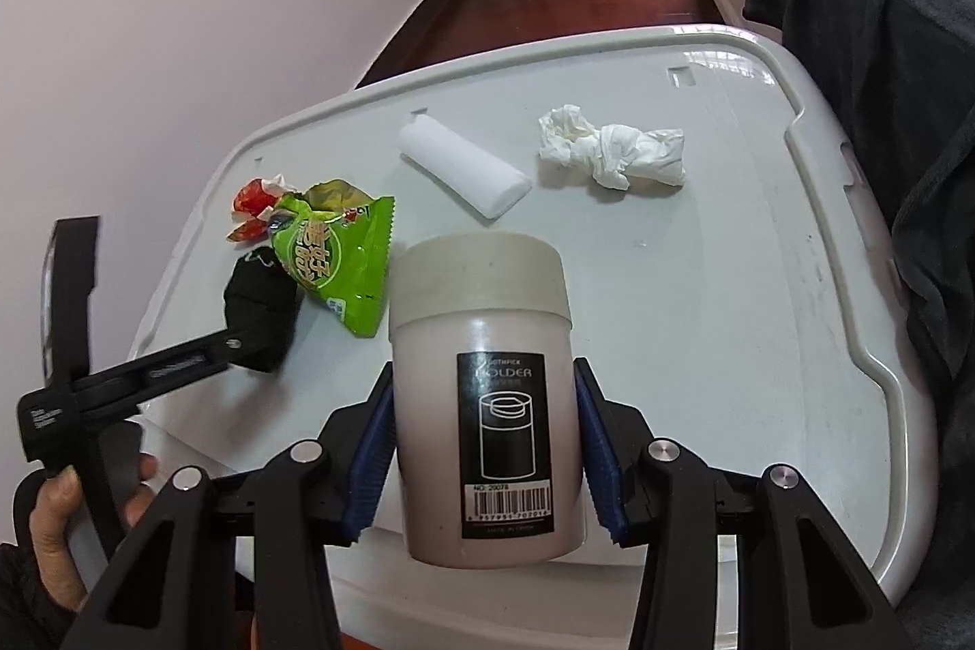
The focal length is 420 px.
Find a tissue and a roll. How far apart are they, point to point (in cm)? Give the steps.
Tissue: pixel (613, 149), depth ≈ 21.7 cm
Roll: pixel (463, 170), depth ≈ 27.0 cm
Gap across the image ≈ 8.5 cm
Depth gap = 27.0 - 21.7 = 5.3 cm
Distance = √(gap across the image² + depth gap²) = √(8.5² + 5.3²) = 10.0 cm
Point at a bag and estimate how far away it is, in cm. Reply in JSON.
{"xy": [341, 262], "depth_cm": 23.0}
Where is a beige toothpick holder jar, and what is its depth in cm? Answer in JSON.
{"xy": [484, 391], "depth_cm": 8.2}
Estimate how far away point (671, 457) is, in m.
0.071
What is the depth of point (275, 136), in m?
0.455
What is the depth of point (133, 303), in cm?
53.9
